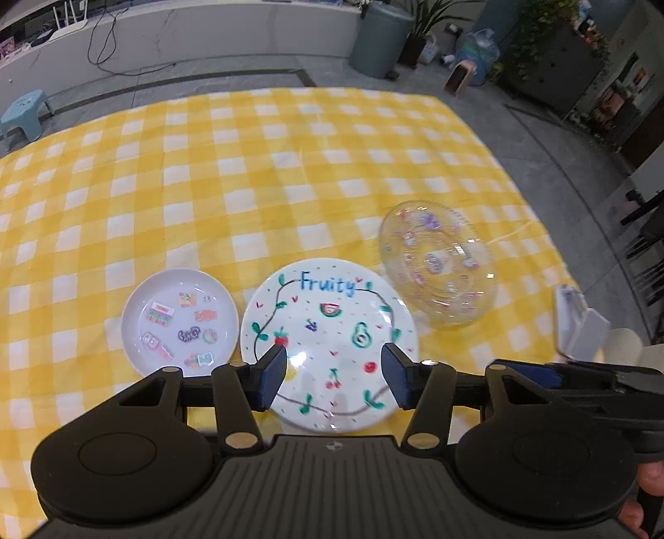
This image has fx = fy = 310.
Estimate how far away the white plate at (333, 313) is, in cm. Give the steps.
True size ≈ 15.1 cm
Edges: (285, 267), (377, 422)
Size in the image = √((377 − 285)² + (422 − 267)²) = 180 px
Depth = focal length × true size / size in the image = 310 × 15.1 / 180 = 26.0 cm
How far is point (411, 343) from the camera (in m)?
0.267
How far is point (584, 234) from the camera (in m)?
1.343
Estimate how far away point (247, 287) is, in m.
0.265
